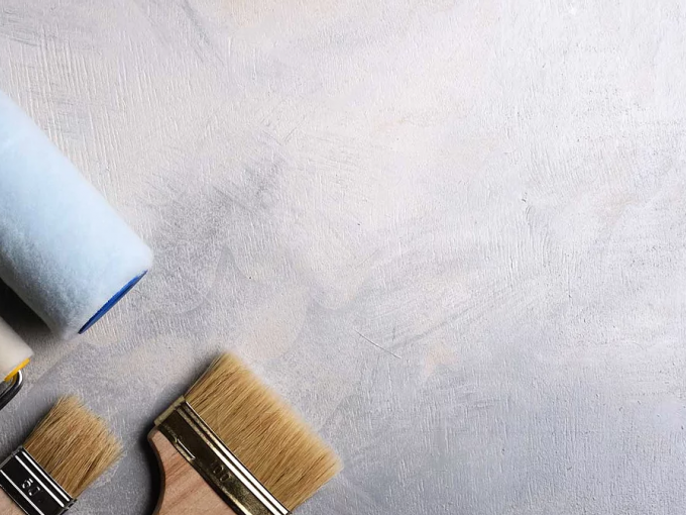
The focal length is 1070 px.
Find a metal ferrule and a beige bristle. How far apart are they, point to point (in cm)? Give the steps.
Metal ferrule: at (220, 468), depth ≈ 68.7 cm
Beige bristle: at (262, 430), depth ≈ 69.0 cm
Gap across the image ≈ 3.6 cm
Depth gap = 69.0 − 68.7 = 0.3 cm
Total distance = √(gap across the image² + depth gap²) = √(3.6² + 0.3²) = 3.6 cm
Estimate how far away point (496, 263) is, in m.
0.729
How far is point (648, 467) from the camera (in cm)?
74.7
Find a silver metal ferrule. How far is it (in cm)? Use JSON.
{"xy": [32, 489], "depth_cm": 68.2}
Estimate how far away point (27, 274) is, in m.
0.636
